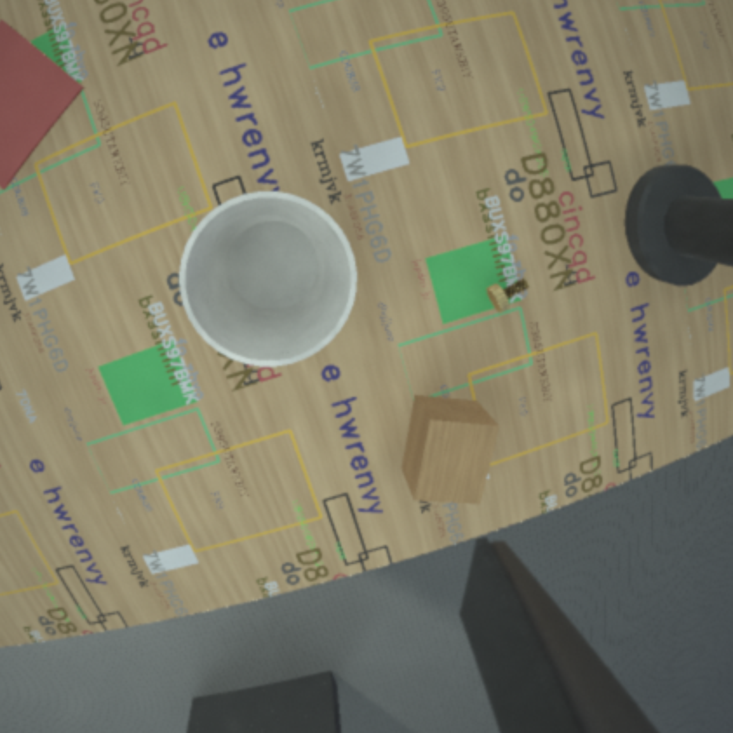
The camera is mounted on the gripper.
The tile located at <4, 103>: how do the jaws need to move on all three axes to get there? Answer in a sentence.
That's 18cm left, 12cm up and 31cm forward.
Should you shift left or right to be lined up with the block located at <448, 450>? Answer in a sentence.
Pretty sure it's right.
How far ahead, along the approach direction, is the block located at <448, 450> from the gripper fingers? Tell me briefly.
Estimated 25cm.
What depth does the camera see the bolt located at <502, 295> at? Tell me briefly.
About 35cm.
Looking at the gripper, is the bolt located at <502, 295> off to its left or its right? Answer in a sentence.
It's right for the bolt located at <502, 295>.
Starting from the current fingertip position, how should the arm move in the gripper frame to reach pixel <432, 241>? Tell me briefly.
Should be 11cm right, 2cm up and 31cm forward.
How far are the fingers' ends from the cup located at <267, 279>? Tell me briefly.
30cm in a straight line.
